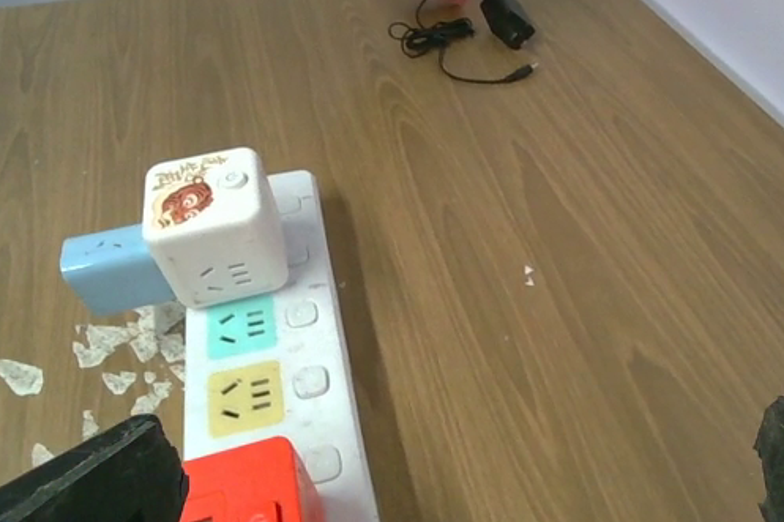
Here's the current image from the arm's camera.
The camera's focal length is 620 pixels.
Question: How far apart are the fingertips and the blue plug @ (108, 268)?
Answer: 10.3 in

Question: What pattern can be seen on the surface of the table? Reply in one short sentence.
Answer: The table has a brown wood-grain pattern.

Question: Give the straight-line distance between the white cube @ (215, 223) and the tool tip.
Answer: 8.9 in

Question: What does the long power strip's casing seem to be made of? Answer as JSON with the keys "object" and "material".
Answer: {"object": "power strip casing", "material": "plastic"}

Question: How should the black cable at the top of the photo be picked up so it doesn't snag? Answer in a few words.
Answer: Lift the whole bundle gently.

